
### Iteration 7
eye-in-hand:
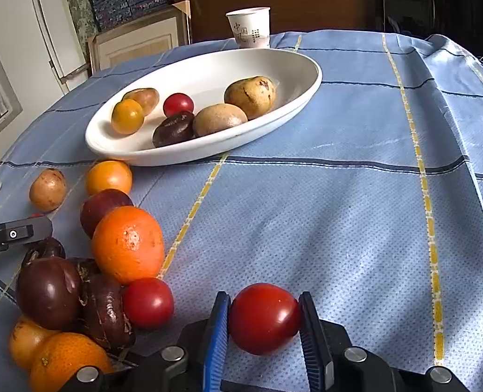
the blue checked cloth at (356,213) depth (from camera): 6.6 in
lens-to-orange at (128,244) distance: 5.6 in

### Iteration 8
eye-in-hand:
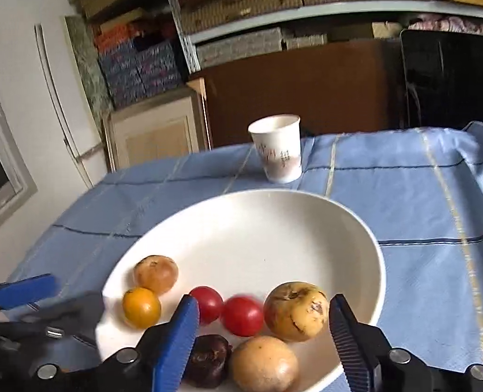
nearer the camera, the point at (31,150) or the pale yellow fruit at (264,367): the pale yellow fruit at (264,367)
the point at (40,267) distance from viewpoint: 15.5 in
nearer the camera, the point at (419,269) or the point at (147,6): the point at (419,269)
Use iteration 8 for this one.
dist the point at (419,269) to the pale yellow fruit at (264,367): 6.5 in
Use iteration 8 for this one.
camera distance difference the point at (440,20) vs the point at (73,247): 15.3 in
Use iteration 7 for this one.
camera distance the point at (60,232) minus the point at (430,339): 4.7 in
